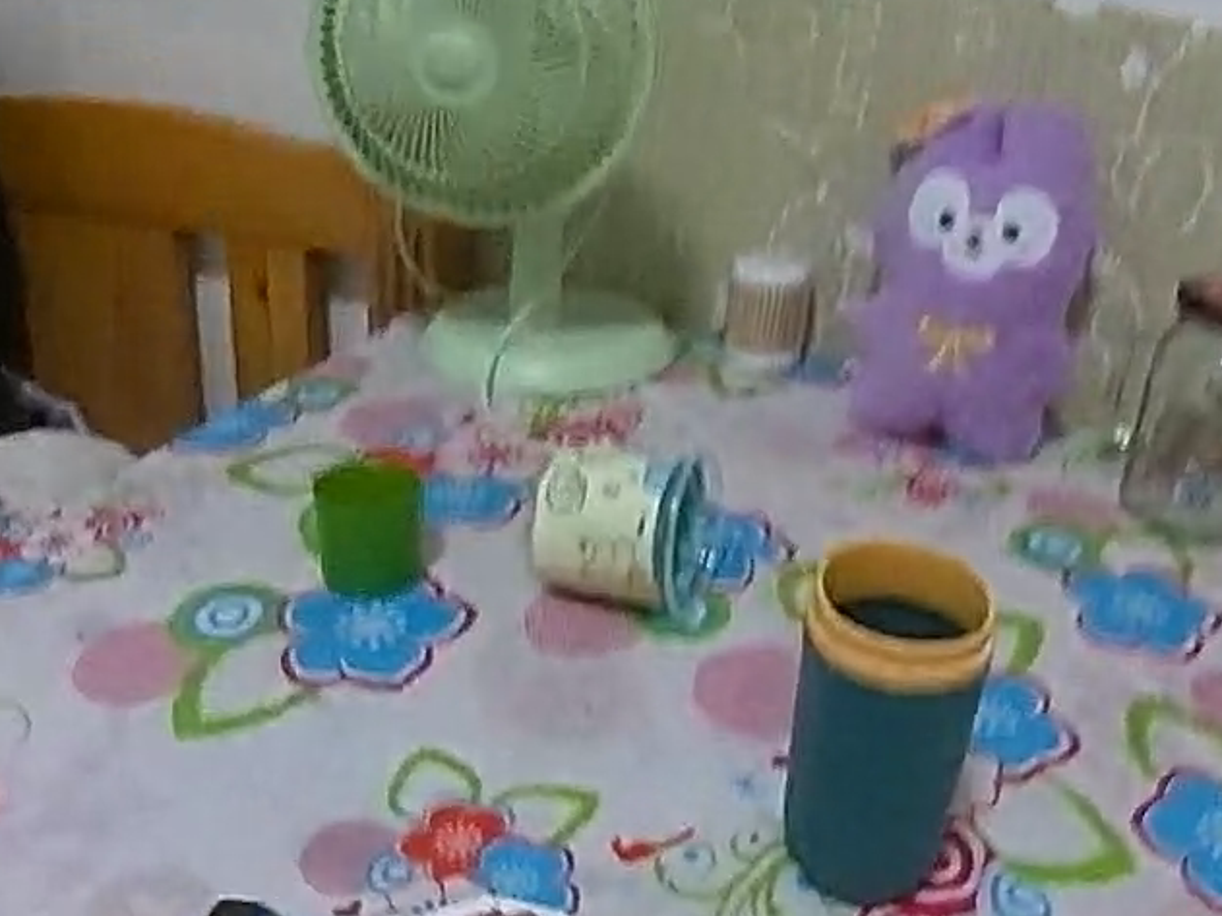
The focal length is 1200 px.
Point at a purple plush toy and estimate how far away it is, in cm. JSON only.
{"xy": [990, 206], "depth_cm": 69.5}
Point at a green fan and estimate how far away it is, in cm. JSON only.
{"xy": [485, 14], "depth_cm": 58.8}
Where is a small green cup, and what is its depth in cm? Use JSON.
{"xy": [366, 504], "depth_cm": 53.6}
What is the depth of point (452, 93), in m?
0.61
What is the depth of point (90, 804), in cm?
37.8
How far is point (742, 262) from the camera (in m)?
0.79
